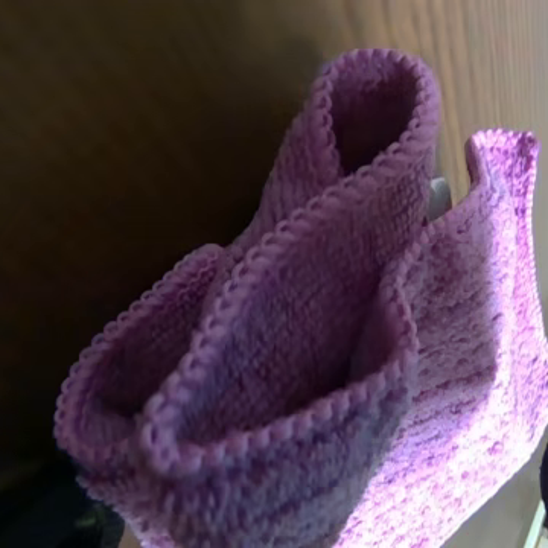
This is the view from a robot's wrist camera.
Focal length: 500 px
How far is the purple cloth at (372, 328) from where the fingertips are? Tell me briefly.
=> Right now, the purple cloth at (372, 328) is 3.4 cm from the gripper tips.
